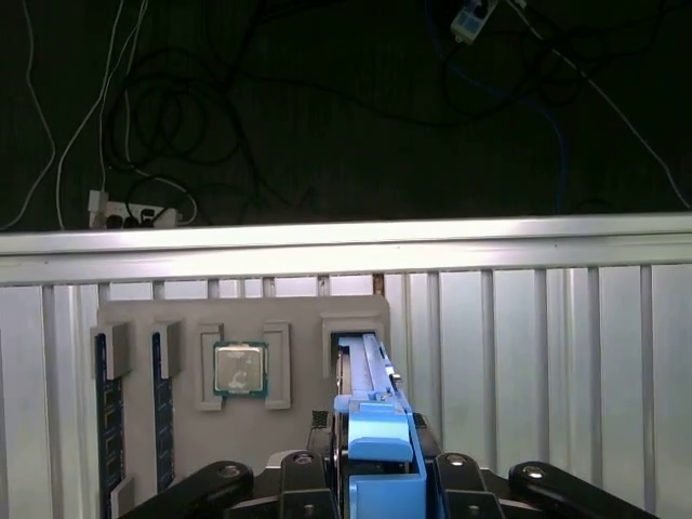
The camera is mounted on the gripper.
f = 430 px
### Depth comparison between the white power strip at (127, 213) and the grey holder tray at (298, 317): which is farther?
The farther one is the white power strip.

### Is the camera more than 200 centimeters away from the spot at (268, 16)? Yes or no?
No

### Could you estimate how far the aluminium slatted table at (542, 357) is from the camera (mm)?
Estimated at 316 millimeters.

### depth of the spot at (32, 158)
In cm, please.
114 centimeters or so.

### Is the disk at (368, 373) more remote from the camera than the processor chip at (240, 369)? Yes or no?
No

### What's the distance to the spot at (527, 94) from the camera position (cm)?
Looks like 115 centimeters.

